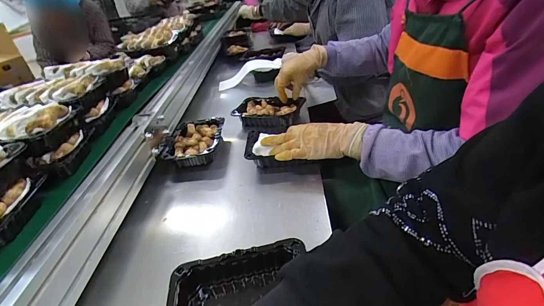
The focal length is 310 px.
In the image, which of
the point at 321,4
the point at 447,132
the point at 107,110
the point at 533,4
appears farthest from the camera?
the point at 321,4

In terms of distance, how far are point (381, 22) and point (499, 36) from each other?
0.56 m

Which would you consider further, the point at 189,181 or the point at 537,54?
the point at 189,181

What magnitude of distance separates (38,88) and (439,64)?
0.69 m

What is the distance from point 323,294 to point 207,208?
1.151ft

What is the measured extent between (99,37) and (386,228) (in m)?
1.99

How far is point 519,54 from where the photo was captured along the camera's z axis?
0.37 meters

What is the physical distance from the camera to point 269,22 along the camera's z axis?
1778 millimetres

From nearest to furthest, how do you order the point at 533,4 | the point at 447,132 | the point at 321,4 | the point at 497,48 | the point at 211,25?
the point at 533,4 < the point at 497,48 < the point at 447,132 < the point at 321,4 < the point at 211,25

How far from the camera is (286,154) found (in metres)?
0.61

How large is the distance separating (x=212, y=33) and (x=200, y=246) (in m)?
1.49

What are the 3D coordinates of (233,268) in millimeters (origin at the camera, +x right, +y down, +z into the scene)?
(-53, 160, 425)

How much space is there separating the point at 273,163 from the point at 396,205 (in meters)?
0.37

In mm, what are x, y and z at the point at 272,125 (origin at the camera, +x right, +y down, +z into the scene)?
(3, -73, 810)

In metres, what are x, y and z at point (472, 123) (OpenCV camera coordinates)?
(0.285, -0.041, 0.435)

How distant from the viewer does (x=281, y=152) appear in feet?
2.03

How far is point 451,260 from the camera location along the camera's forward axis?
275mm

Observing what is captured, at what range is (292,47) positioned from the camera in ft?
5.75

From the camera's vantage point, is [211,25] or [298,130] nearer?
[298,130]

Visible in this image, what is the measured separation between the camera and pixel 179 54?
1073 millimetres

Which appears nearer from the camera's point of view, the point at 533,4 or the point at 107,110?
the point at 533,4

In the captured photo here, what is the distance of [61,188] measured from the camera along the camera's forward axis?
481 millimetres

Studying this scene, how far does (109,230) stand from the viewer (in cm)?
50.4
